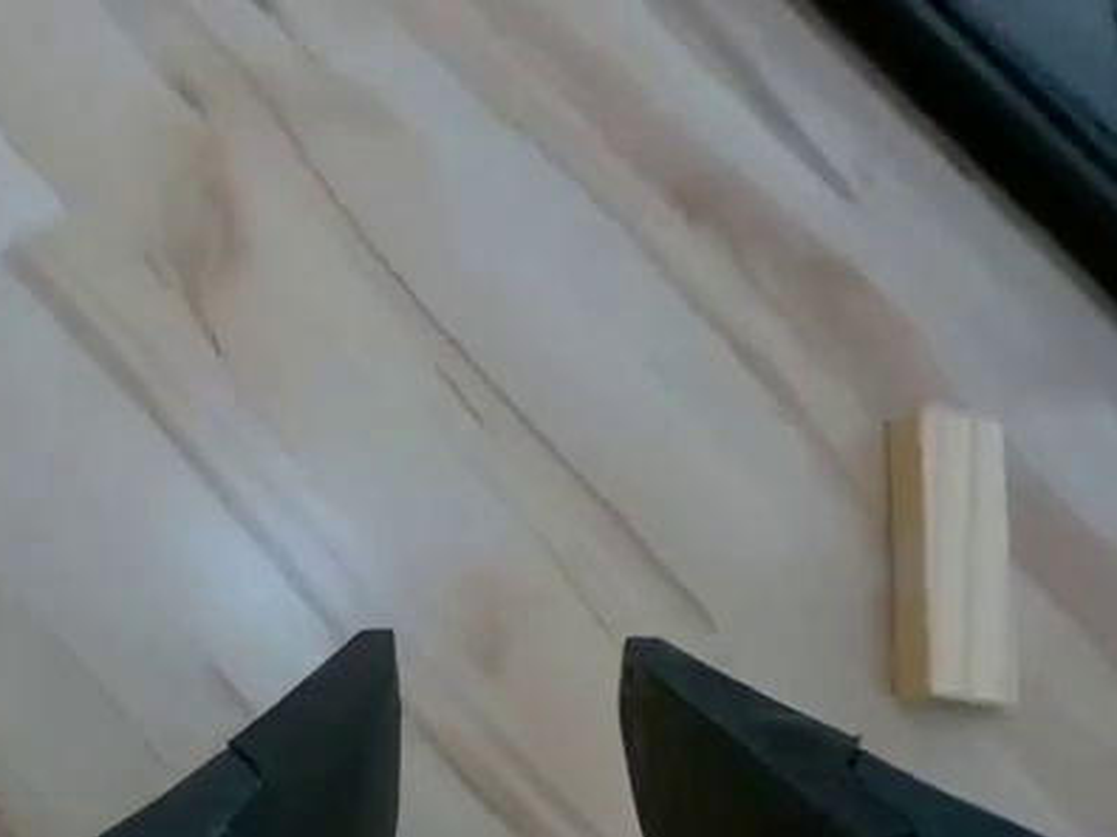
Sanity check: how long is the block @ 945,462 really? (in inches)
3.1 in
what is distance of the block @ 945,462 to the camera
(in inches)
9.6 in
